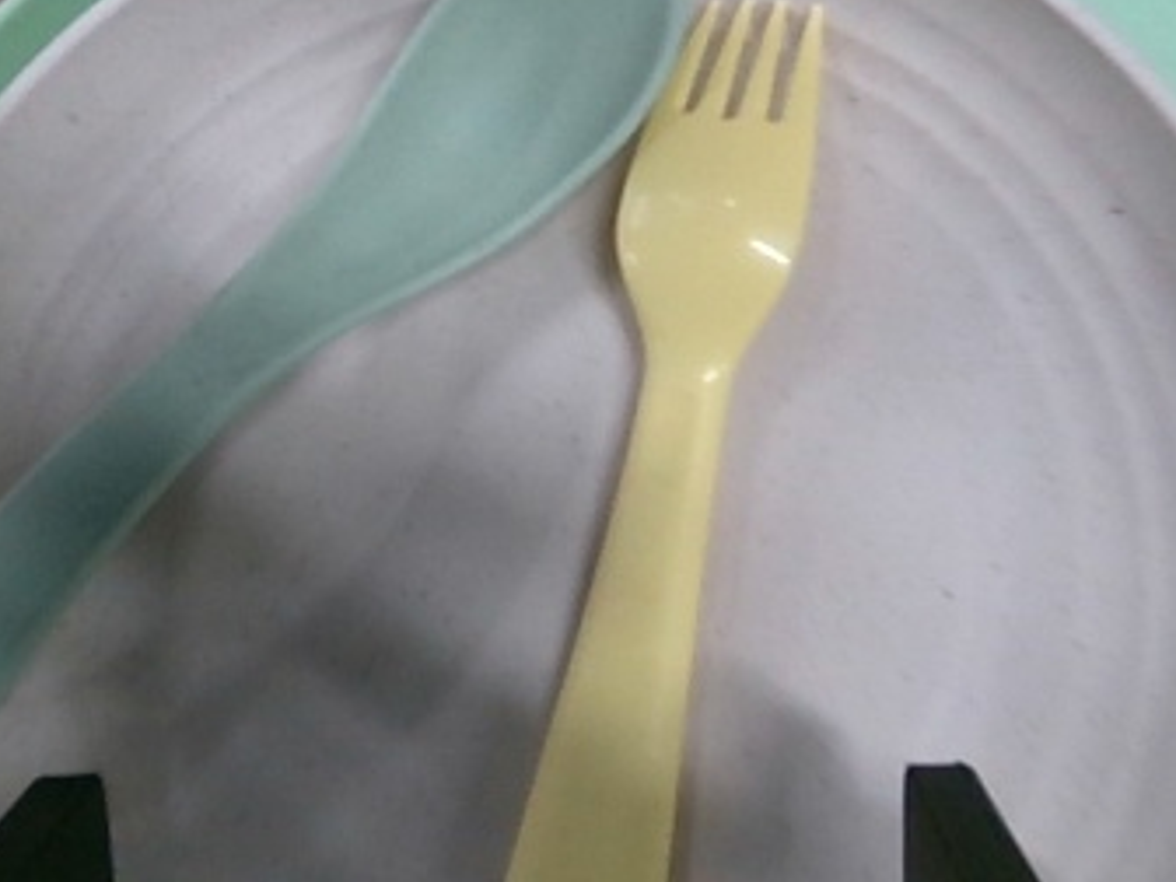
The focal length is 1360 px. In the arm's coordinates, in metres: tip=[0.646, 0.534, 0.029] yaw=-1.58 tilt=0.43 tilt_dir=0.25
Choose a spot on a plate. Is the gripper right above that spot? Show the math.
Plate: at (1125, 533)
Spot straight below the gripper: (527, 820)
Gap right in the picture ≈ 0.081 m
Gap up in the picture ≈ 0.036 m
Picture right, in the arm's axes = (cos(yaw), sin(yaw)) = (cos(-1.58), sin(-1.58)) = (-0.009, -1.000)
Picture up, in the arm's axes = (-sin(yaw), cos(yaw)) = (1.000, -0.009)
Move = gap right × picture right + gap up × picture up = 0.081 × (-0.009, -1.000) + 0.036 × (1.000, -0.009) = (0.035, -0.081) m
Goal = tip + move = (0.646, 0.534) + (0.035, -0.081) = (0.681, 0.453) m
Length of the move = √(0.035² + (-0.081)²) = 0.088 m
Lined up (within 0.02 m)? 0.088 ≥ 0.02, so no
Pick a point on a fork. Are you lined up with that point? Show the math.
Fork: at (666, 502)
Spot straight below the gripper: (527, 820)
Gap right in the picture ≈ 0.019 m
Gap up in the picture ≈ 0.040 m
Picture right, in the arm's axes = (cos(yaw), sin(yaw)) = (cos(-1.58), sin(-1.58)) = (-0.009, -1.000)
Picture up, in the arm's axes = (-sin(yaw), cos(yaw)) = (1.000, -0.009)
Move = gap right × picture right + gap up × picture up = 0.019 × (-0.009, -1.000) + 0.040 × (1.000, -0.009) = (0.040, -0.019) m
Goal = tip + move = (0.646, 0.534) + (0.040, -0.019) = (0.686, 0.515) m
Length of the move = √(0.040² + (-0.019)²) = 0.044 m
Lined up (within 0.02 m)? 0.044 ≥ 0.02, so no
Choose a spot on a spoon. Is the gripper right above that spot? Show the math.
Spoon: at (299, 295)
Spot straight below the gripper: (527, 820)
Gap right in the picture ≈ -0.033 m
Gap up in the picture ≈ 0.072 m
Picture right, in the arm's axes = (cos(yaw), sin(yaw)) = (cos(-1.58), sin(-1.58)) = (-0.009, -1.000)
Picture up, in the arm's axes = (-sin(yaw), cos(yaw)) = (1.000, -0.009)
Move = gap right × picture right + gap up × picture up = -0.033 × (-0.009, -1.000) + 0.072 × (1.000, -0.009) = (0.072, 0.032) m
Goal = tip + move = (0.646, 0.534) + (0.072, 0.032) = (0.718, 0.566) m
Length of the move = √(0.072² + 0.032²) = 0.079 m
Lined up (within 0.02 m)? 0.079 ≥ 0.02, so no
